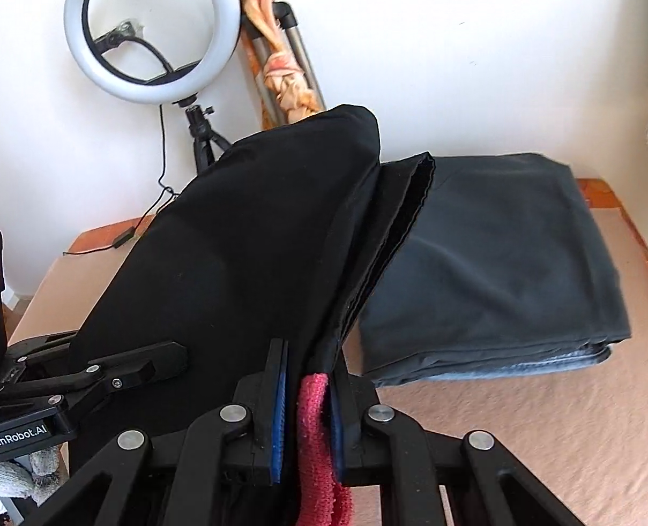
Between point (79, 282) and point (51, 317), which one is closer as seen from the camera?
point (51, 317)

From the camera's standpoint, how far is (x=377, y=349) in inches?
9.53

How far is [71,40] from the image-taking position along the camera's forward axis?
0.849ft

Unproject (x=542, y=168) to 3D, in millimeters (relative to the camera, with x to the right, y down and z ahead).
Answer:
(220, -94, 267)

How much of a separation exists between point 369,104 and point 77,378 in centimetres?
42.8

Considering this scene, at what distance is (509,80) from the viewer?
1.081 feet

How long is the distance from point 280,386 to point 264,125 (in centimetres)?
42.4

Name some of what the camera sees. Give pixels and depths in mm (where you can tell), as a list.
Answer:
- bed (540, 436): 202 mm
- pants (218, 260): 164 mm
- ring light (154, 19)
- red knit band (320, 463)

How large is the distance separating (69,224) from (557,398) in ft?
3.406

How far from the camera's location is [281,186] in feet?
0.513

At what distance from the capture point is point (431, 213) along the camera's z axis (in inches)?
11.95

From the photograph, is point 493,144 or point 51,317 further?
point 51,317

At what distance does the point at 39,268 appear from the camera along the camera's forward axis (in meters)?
0.929

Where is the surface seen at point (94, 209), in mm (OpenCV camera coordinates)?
(-541, -130, 634)

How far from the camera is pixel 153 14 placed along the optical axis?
1.030 feet

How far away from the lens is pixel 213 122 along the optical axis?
0.447 m

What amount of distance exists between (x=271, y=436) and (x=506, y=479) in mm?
57

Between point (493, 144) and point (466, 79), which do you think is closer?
point (466, 79)
